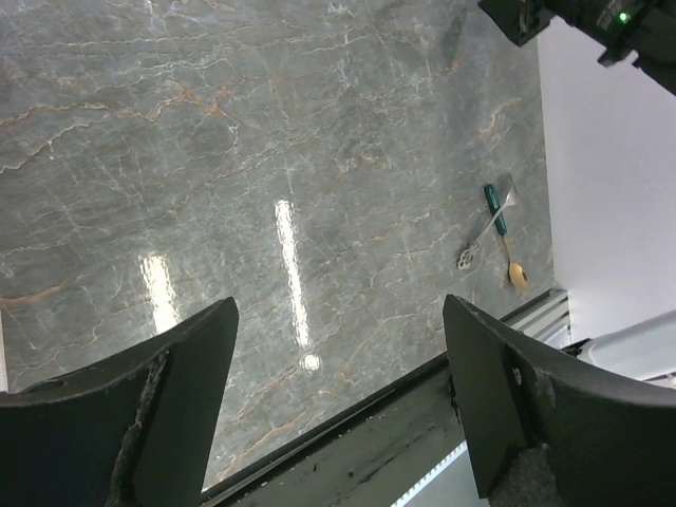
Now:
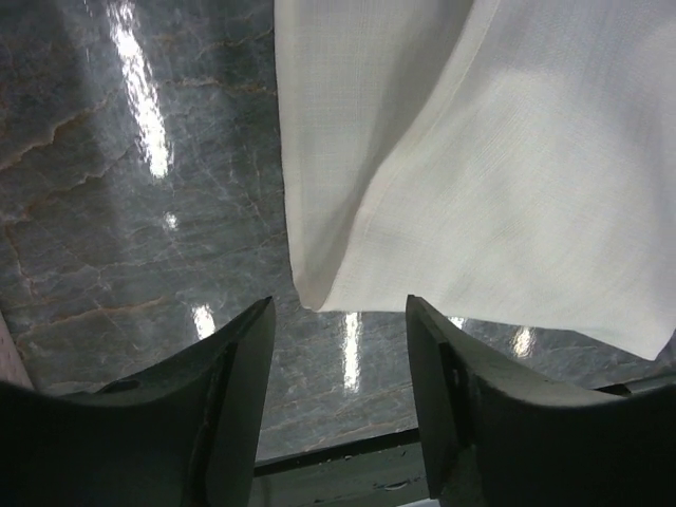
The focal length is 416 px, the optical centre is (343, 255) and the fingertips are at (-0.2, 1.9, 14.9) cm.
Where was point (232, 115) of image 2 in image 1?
[119, 129]
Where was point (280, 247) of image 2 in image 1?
[163, 230]
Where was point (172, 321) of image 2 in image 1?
[72, 310]
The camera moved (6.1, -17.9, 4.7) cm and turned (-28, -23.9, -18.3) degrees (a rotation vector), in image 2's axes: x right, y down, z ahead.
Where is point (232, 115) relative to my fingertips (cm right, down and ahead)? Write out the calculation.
Match in image 1: (119, 129)
Lens distortion: small
Without the rotation = (119, 129) rotated by (28, 23.9, 18.3) degrees = (368, -179)
Shift in y = -179 − 115 = -294 px
Pixels from centre = -179 − 255 = -434 px
Depth = (focal length × move down − pixels from centre × move ahead) ÷ shift = (416 × (-17.9) − (-434) × 4.7) ÷ (-294) = (-7446.4 − (-2039.8)) ÷ (-294) = -5406.6 ÷ (-294) = 18.4 cm
Right of the camera = (x − centre x) × depth ÷ focal length = (232 − 343) × 18.4 ÷ 416 = -4.9 cm
Down from the camera = (y − centre y) × depth ÷ focal length = (115 − 255) × 18.4 ÷ 416 = -6.2 cm
From the fingertips = (right, down, depth) − fingertips = (-4.9, -6.2, 18.4) − (-0.2, 1.9, 14.9) = (-4.7, -8.1, 3.5) cm
Between the fingers? no
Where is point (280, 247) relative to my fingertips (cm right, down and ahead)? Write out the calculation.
Match in image 1: (163, 230)
Lens distortion: small
Without the rotation = (163, 230) rotated by (28, 23.9, 18.3) degrees = (386, -22)
Shift in y = -22 − 247 = -269 px
Pixels from centre = -22 − 255 = -277 px
Depth = (focal length × move down − pixels from centre × move ahead) ÷ shift = (416 × (-17.9) − (-277) × 4.7) ÷ (-269) = (-7446.4 − (-1301.9)) ÷ (-269) = -6144.5 ÷ (-269) = 22.8 cm
Right of the camera = (x − centre x) × depth ÷ focal length = (280 − 343) × 22.8 ÷ 416 = -3.5 cm
Down from the camera = (y − centre y) × depth ÷ focal length = (247 − 255) × 22.8 ÷ 416 = -0.4 cm
From the fingertips = (right, down, depth) − fingertips = (-3.5, -0.4, 22.8) − (-0.2, 1.9, 14.9) = (-3.3, -2.3, 7.9) cm
Between the fingers? no
